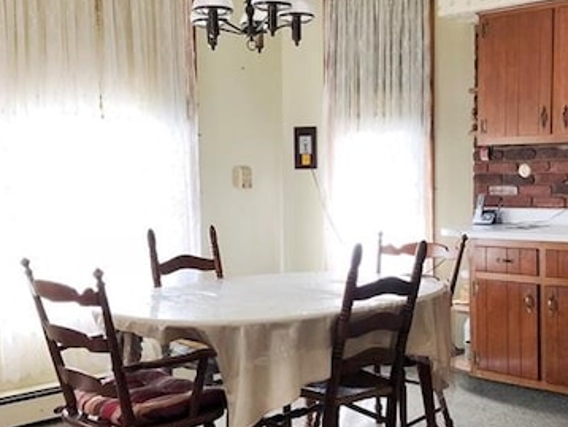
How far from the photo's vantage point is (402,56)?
16.9 ft

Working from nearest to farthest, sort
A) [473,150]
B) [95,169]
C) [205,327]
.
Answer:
1. [205,327]
2. [95,169]
3. [473,150]

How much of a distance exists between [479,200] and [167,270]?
6.94ft

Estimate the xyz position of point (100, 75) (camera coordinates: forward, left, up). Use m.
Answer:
(4.38, 0.93, 0.70)

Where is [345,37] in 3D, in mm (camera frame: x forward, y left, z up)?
(5154, -373, 1071)

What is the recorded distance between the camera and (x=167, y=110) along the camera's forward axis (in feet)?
15.3

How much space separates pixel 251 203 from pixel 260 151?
333 millimetres

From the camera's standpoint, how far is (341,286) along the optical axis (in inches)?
133

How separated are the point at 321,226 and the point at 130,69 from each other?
5.10ft

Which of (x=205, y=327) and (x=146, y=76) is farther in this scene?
(x=146, y=76)

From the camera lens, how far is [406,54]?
5.15 metres

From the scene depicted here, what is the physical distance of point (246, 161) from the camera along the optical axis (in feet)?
17.1

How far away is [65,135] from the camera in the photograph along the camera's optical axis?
4.26 m

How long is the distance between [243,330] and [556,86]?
2649 millimetres

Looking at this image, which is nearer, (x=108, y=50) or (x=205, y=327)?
(x=205, y=327)

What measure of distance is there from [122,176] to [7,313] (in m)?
0.91

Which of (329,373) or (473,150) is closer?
(329,373)

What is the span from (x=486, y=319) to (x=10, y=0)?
2876 mm

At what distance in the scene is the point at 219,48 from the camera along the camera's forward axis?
16.6 feet

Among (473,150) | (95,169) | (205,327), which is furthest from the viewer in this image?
(473,150)

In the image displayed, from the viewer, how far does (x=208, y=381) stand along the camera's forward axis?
3676mm

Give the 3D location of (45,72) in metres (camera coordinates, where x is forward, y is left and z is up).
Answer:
(4.17, 1.15, 0.68)

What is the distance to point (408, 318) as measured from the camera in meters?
3.00
